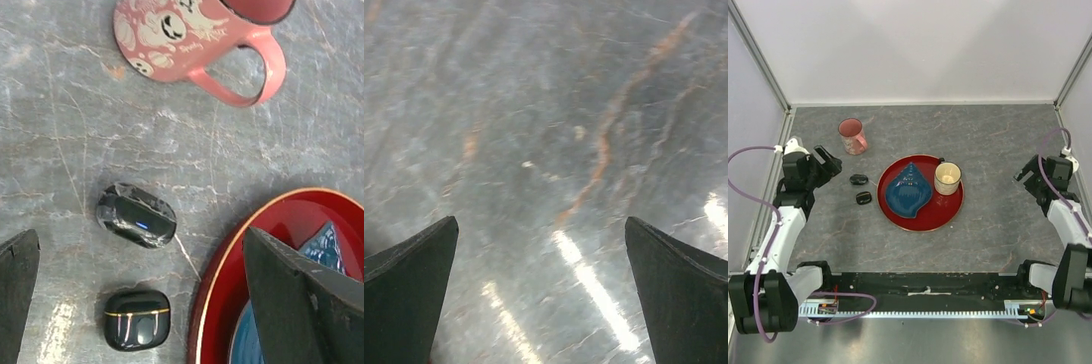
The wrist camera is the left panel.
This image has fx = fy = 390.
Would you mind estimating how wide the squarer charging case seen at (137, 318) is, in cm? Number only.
5.1

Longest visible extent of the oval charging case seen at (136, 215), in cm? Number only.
6.2

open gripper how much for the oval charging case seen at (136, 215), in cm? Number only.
3.9

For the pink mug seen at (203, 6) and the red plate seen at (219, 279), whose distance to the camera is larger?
red plate

